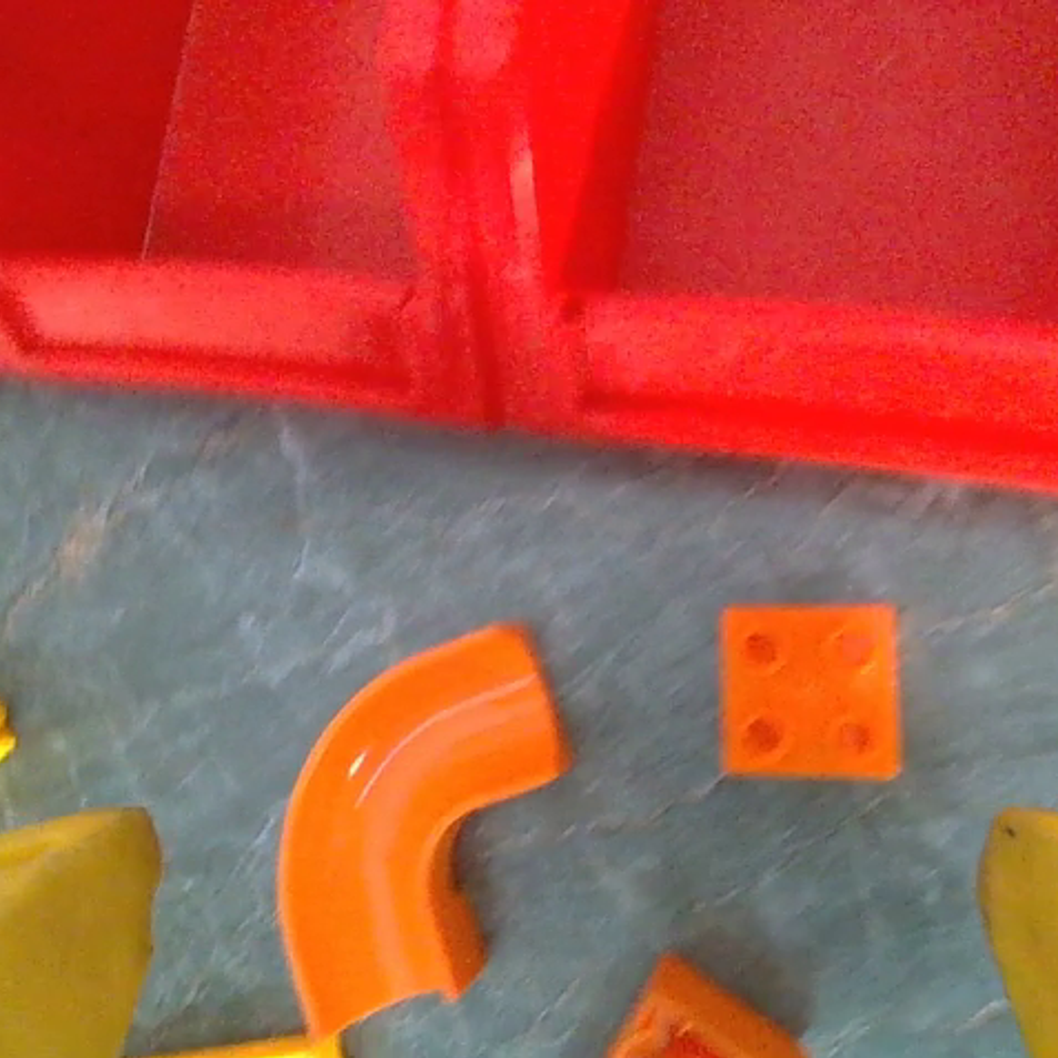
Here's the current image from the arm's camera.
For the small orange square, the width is 3.2 centimetres.
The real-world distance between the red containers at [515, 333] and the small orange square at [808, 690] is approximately 8.4 centimetres.
